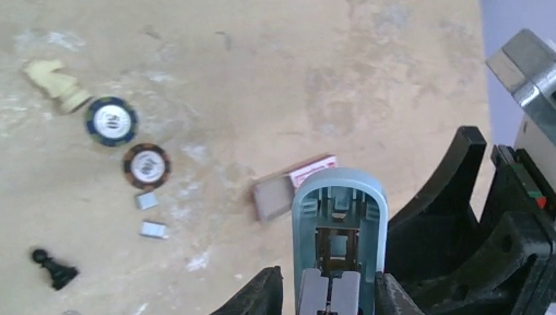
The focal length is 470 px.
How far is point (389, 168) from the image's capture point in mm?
609

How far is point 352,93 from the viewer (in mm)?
567

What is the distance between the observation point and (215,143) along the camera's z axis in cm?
46.1

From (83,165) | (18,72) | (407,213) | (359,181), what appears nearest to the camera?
(359,181)

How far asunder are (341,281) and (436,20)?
623 millimetres

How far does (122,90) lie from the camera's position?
412mm

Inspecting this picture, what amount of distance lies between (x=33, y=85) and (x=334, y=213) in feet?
1.007

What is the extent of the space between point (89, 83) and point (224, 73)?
12.0 centimetres

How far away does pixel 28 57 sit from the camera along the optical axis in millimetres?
374

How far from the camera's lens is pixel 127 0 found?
41.4cm

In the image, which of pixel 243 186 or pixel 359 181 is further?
pixel 243 186

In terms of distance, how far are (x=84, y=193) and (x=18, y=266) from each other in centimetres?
6.9

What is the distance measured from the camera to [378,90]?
0.594 meters

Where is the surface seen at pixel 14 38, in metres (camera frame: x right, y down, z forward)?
(-0.181, -0.081, 0.369)

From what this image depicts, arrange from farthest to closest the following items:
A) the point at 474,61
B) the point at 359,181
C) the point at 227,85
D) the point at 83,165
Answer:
the point at 474,61, the point at 227,85, the point at 83,165, the point at 359,181

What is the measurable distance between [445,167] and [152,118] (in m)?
0.265

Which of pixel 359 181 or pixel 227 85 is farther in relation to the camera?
pixel 227 85

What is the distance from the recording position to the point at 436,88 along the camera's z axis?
26.29 inches

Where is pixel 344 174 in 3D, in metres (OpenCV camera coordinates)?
(0.020, 0.005, 0.142)

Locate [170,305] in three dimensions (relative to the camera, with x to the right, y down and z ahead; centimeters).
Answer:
(-9.6, 13.5, 43.5)

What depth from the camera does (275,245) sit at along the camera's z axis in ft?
1.653

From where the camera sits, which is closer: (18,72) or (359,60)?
(18,72)

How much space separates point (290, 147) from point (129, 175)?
0.559 feet
